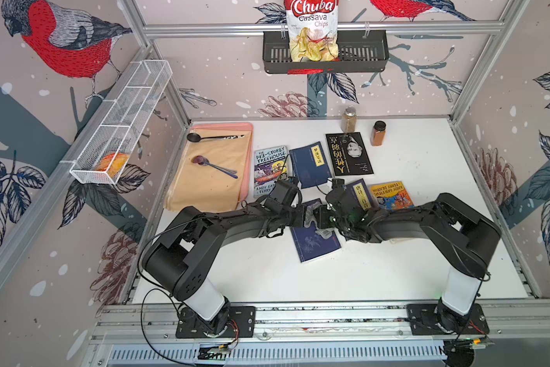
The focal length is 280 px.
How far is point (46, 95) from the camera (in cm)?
62.8
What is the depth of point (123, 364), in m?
0.705
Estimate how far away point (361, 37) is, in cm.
94.6
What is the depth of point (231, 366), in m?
0.692
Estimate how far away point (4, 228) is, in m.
0.535
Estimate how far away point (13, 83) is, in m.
0.553
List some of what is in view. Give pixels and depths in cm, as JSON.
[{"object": "black Chinese paperback book", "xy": [349, 156], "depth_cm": 108.5}, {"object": "glass jar brown spice", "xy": [349, 117], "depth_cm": 111.9}, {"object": "purple spoon", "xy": [199, 159], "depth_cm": 109.0}, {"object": "black spoon", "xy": [193, 137], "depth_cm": 115.3}, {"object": "orange packet in shelf", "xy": [116, 162], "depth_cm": 68.8}, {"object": "glass jar orange spice", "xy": [378, 133], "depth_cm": 108.3}]
